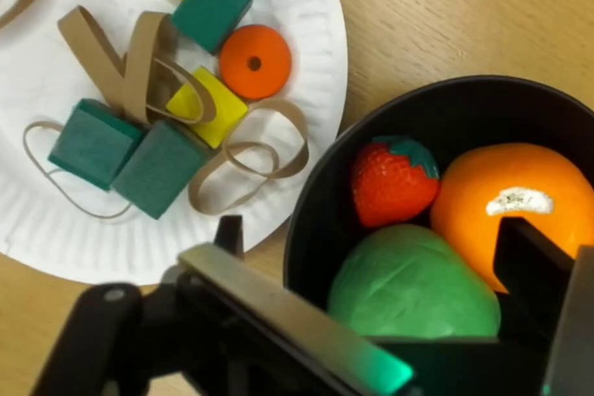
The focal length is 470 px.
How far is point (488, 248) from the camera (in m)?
0.214
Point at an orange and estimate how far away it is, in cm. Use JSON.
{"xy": [551, 182], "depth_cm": 20.8}
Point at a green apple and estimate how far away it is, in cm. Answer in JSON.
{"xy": [413, 286], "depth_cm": 19.8}
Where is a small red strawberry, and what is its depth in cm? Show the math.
Pixel: (392, 185)
Opposite edges: (350, 188), (437, 169)
Size in the image = sqrt((437 - 350)^2 + (188 - 169)^2) = 89 px
Real size ≈ 4.2 cm
Distance from the camera = focal length * real size / size in the image = 470 * 4.2 / 89 = 22.2 cm
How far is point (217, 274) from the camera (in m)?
0.105
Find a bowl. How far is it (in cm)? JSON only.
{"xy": [488, 92], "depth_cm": 21.0}
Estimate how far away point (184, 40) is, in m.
0.245
